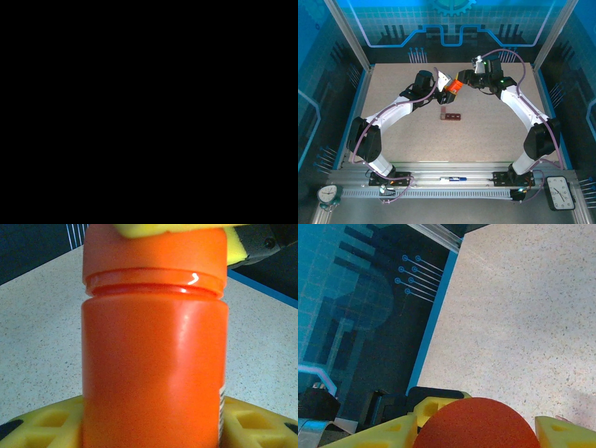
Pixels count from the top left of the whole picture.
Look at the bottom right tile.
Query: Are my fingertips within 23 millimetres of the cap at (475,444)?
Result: yes
